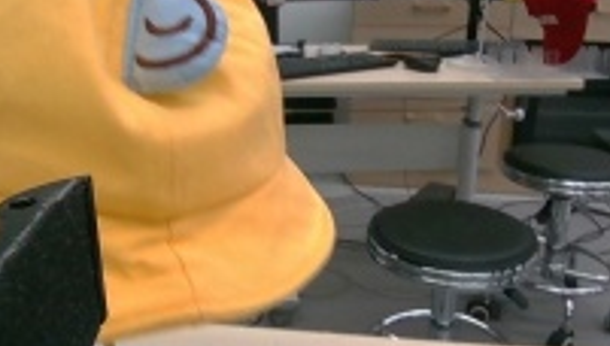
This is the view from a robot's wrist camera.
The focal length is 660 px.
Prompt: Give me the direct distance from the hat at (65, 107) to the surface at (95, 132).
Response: The hat at (65, 107) and the surface at (95, 132) are 1.2 centimetres apart.

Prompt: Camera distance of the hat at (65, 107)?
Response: The camera sees the hat at (65, 107) at a depth of 20.3 centimetres.

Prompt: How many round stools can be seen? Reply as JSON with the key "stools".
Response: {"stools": 2}

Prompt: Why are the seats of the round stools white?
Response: The stool seats aren't white; they are black.

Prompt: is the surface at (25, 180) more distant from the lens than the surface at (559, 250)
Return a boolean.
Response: False

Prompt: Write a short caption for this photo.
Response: Bucket hat in a workshop

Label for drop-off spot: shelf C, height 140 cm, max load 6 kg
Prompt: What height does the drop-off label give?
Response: 140 cm

